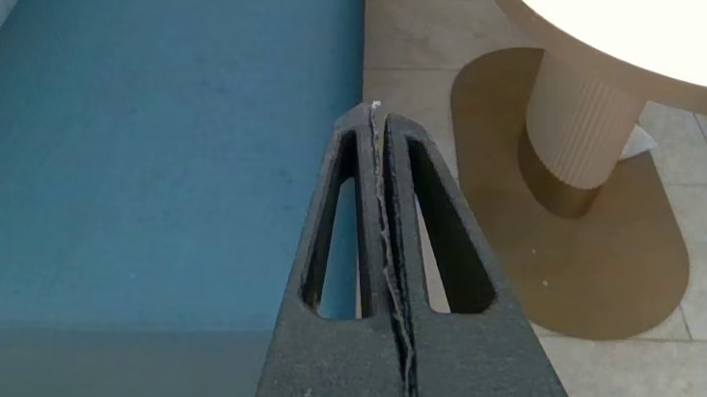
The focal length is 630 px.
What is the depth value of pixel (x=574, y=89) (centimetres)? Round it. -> Looks like 104 cm.
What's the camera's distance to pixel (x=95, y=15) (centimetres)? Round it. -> Its depth is about 85 cm.
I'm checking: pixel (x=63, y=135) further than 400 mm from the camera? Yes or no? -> yes
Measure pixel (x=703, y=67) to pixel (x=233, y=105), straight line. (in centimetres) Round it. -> Best guess: 50 cm.
